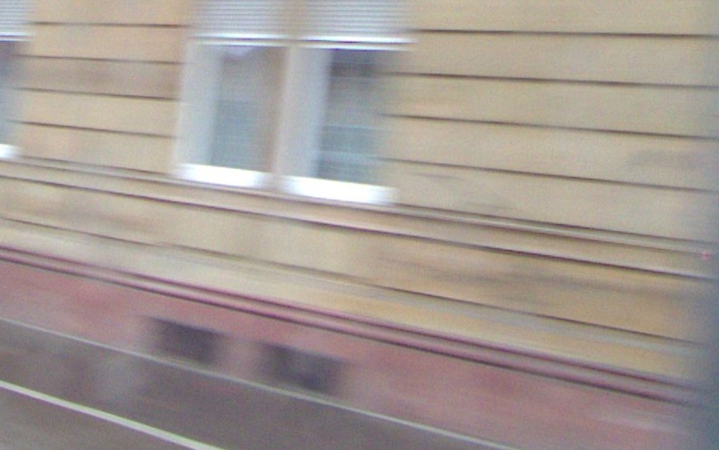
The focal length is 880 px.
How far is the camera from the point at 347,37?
278 inches

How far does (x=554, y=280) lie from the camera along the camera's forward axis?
20.4ft

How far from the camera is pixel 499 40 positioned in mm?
6395

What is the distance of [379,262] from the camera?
22.0 feet

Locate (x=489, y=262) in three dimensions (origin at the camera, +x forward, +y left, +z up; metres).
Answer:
(6.40, -0.88, -0.25)

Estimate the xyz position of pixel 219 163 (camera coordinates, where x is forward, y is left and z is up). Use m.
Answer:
(8.05, 1.31, 0.55)

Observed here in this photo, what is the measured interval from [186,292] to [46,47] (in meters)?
2.76

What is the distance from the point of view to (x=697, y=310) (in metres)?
6.11

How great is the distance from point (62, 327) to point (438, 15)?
4.20 metres

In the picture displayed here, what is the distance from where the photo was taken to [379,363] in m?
6.63

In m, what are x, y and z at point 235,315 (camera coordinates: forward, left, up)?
(7.08, 1.01, -0.70)

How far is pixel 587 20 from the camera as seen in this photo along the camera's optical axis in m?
6.20

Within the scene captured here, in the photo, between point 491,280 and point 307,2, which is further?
point 307,2

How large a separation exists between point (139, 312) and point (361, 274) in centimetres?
204

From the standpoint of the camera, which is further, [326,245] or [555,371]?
[326,245]

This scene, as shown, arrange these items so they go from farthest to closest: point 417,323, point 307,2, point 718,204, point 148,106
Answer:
1. point 148,106
2. point 307,2
3. point 417,323
4. point 718,204

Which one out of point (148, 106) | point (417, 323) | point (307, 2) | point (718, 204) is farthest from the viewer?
point (148, 106)

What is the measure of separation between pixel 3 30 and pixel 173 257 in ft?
10.5

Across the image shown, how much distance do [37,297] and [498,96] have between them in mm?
4485

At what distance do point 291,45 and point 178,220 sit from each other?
1722 mm

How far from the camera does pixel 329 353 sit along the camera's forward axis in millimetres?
6748

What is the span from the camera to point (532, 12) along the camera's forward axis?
6.35 m
